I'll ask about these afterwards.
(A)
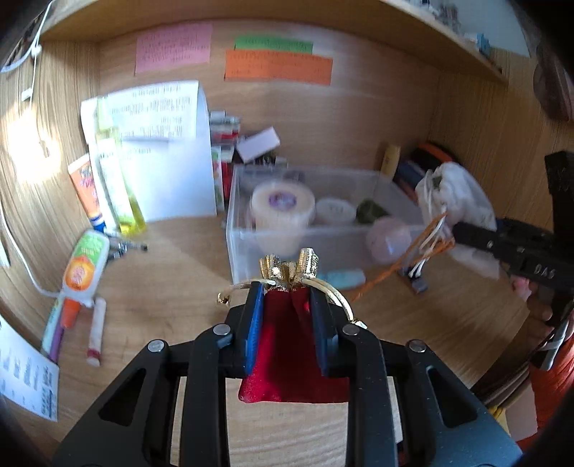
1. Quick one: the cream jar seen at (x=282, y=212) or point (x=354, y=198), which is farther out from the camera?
Point (x=354, y=198)
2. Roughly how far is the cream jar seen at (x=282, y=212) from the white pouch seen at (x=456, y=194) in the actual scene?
Around 0.158 m
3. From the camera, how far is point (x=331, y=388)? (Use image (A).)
Around 0.083 m
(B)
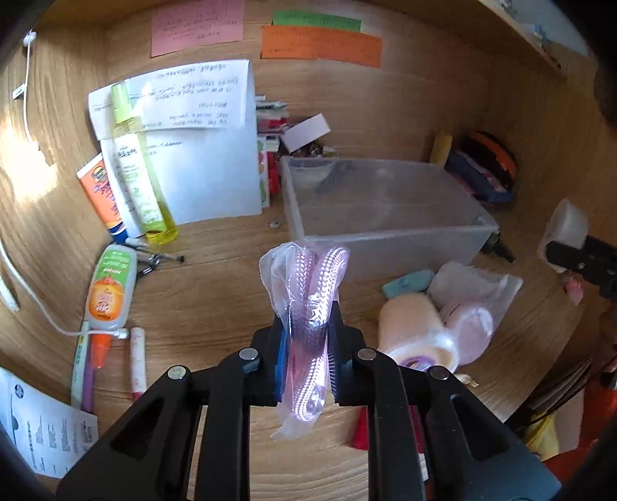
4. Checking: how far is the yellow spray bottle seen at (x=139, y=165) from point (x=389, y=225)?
Around 0.330 m
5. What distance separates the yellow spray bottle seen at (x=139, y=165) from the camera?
Around 0.197 m
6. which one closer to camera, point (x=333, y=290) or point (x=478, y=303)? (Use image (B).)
Point (x=333, y=290)
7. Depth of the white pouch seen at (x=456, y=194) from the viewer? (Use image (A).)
Around 0.133 m
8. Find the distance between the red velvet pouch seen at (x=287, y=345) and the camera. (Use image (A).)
Around 0.099 m
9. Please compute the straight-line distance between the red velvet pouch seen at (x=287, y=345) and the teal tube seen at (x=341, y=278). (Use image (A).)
Around 0.163 m
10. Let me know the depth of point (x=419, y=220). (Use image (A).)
Around 0.267 m
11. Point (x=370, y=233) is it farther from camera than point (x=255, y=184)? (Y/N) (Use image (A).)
N
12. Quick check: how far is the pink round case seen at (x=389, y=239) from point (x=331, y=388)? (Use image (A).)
Around 0.202 m
